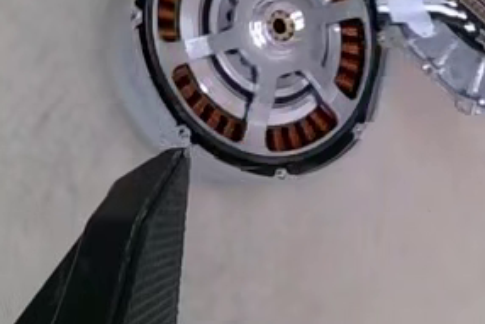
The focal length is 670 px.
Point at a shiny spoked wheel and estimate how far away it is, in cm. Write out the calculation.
Pixel: (263, 55)
Edges: (143, 11), (379, 50)
Apparent span = √((379 - 143)² + (50 - 11)²) = 239 px
Real span ≈ 7.3 cm
Depth = focal length · real span / apparent span = 670 · 7.3 / 239 = 20.5 cm
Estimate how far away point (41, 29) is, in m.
0.189
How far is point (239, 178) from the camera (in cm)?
21.0
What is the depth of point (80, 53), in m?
0.193
